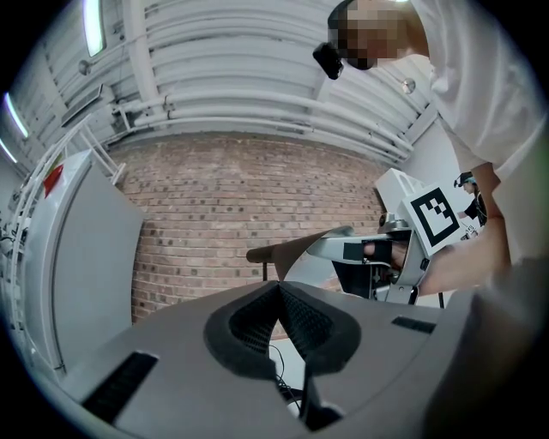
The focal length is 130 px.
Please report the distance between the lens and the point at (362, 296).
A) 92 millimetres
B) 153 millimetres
B) 153 millimetres
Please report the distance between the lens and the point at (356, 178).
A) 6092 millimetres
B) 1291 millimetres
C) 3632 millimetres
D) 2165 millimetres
B) 1291 millimetres
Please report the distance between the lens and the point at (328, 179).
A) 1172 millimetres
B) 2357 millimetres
A) 1172 millimetres
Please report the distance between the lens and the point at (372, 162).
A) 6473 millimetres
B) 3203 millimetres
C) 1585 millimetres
C) 1585 millimetres
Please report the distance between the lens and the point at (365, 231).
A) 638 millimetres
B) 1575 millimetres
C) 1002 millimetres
C) 1002 millimetres
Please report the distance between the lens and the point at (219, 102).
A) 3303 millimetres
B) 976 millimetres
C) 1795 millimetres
B) 976 millimetres
